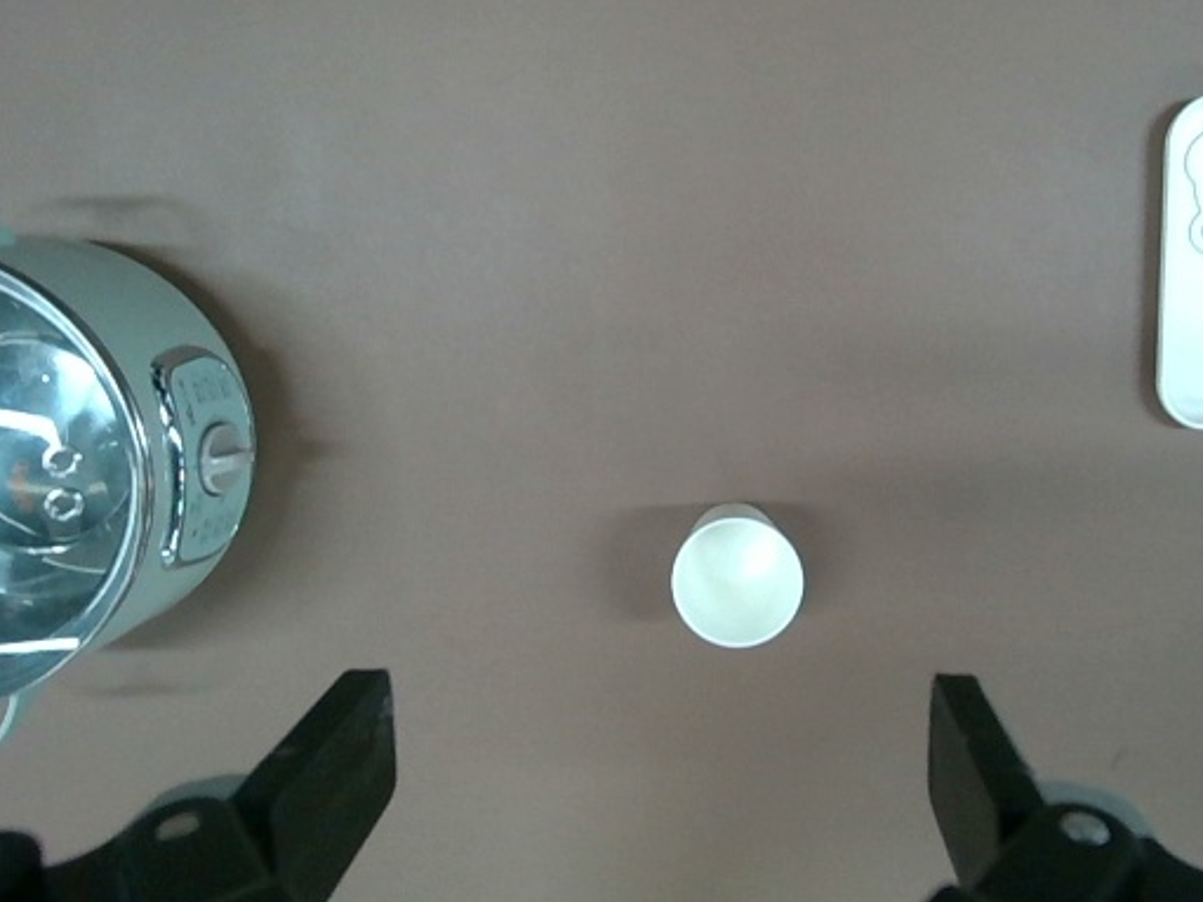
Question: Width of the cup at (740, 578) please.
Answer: Looks like 76 mm.

